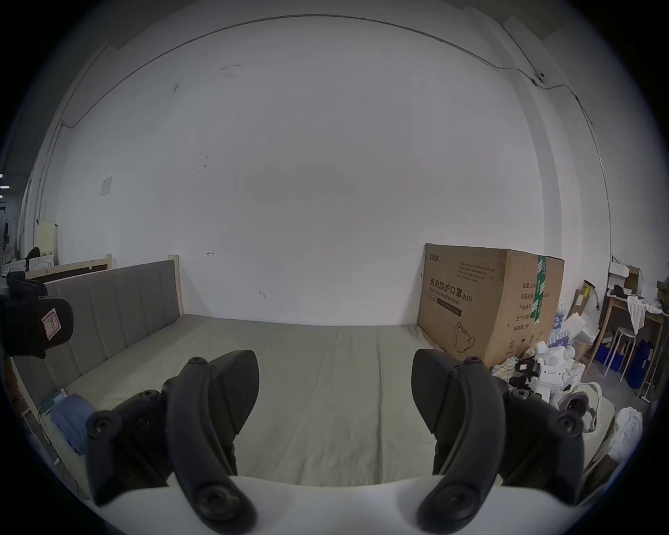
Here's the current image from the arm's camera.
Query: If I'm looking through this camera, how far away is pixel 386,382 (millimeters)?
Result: 591 mm
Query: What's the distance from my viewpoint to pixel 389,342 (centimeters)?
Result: 89.6 cm
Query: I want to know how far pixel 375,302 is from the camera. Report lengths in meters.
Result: 1.092 m
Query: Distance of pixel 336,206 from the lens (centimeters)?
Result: 100.8 cm
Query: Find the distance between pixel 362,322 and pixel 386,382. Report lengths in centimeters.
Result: 51.7 cm
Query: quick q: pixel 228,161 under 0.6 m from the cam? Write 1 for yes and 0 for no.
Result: 0
